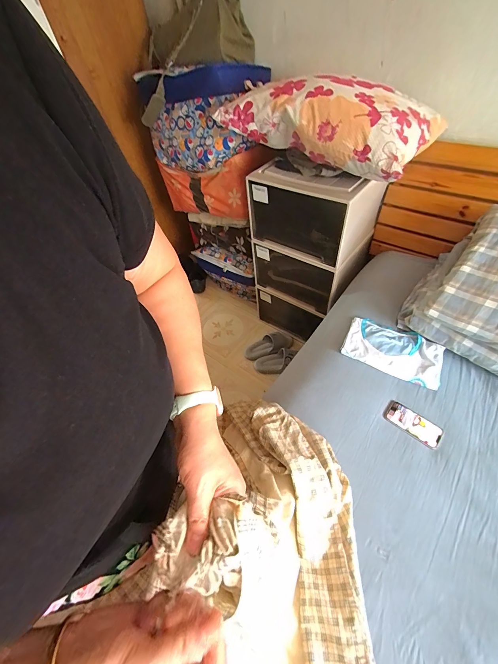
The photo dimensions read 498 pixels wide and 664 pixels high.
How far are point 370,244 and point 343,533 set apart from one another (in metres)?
1.20

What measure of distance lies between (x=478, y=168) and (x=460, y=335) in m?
0.63

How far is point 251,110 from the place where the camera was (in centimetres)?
94.2

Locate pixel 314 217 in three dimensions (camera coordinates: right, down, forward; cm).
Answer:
(24.2, -42.2, 105.5)

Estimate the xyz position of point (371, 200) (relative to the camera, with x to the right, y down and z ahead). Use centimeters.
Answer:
(51.0, -54.4, 118.4)

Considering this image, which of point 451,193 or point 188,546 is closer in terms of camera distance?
point 188,546

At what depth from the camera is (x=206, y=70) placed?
110.8 centimetres

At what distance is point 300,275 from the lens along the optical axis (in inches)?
51.05

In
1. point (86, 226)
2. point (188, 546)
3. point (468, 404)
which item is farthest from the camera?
point (468, 404)

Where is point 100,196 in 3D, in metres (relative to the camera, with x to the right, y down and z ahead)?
(-0.109, -0.099, 0.208)

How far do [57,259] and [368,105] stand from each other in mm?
1011

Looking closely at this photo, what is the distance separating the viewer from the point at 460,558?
0.64 metres

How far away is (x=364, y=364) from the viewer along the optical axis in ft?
3.08

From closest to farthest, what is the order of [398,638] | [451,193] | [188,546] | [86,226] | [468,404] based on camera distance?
[86,226]
[188,546]
[398,638]
[468,404]
[451,193]

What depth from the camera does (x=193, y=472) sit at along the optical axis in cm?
29.4

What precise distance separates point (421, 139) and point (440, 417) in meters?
0.89

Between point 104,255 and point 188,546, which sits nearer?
point 104,255

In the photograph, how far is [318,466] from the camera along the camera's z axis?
0.70 metres

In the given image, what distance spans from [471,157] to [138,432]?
53.81 inches

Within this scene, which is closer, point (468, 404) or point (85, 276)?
point (85, 276)

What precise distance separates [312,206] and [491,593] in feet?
3.68

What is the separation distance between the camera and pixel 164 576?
0.25 m

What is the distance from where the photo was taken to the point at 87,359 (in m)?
0.20
